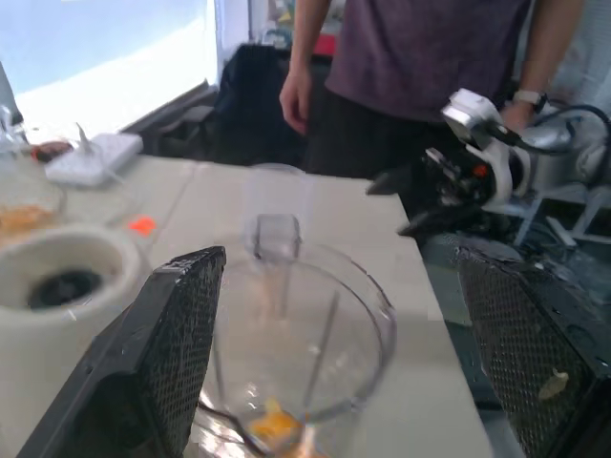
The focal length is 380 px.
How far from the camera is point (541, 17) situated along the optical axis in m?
0.703

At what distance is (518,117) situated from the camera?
0.725 metres

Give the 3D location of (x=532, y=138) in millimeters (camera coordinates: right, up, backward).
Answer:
(228, 91, -371)

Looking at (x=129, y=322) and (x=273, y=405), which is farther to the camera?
(x=273, y=405)

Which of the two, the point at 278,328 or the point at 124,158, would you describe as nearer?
the point at 278,328

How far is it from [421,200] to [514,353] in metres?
0.354

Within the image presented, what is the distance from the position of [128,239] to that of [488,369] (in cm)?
26.8

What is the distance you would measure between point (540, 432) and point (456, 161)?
1.119 feet

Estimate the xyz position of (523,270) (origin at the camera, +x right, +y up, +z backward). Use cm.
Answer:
(4.6, -0.9, -7.8)

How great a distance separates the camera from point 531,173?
14.40 inches

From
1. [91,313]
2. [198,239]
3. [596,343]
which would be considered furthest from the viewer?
[198,239]

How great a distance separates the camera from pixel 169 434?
0.065m

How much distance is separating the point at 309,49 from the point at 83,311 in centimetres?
67.4

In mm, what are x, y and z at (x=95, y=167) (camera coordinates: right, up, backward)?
(-348, 105, -623)

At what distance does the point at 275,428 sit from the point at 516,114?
72.0cm

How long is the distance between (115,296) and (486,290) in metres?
0.220

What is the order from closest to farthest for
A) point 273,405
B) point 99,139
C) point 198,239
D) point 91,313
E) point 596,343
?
point 596,343 < point 91,313 < point 273,405 < point 198,239 < point 99,139

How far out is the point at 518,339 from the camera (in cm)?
7.3

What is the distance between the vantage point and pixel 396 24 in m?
0.726

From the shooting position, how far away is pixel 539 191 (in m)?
0.376

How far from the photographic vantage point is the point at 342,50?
0.814 meters

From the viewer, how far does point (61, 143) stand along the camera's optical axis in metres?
0.664

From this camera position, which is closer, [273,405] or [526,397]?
[526,397]
